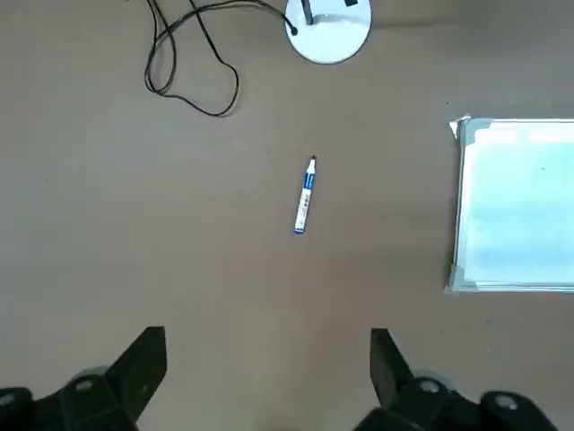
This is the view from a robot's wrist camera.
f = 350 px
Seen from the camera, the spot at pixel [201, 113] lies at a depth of 60.0 centimetres.
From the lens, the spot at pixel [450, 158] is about 59.0 centimetres away.
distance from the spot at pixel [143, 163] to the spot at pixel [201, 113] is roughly 13.8 centimetres
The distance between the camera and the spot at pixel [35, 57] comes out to 59.9 centimetres.
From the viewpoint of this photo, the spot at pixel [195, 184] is 61.8 centimetres away.
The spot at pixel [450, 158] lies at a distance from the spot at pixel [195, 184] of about 44.3 centimetres.
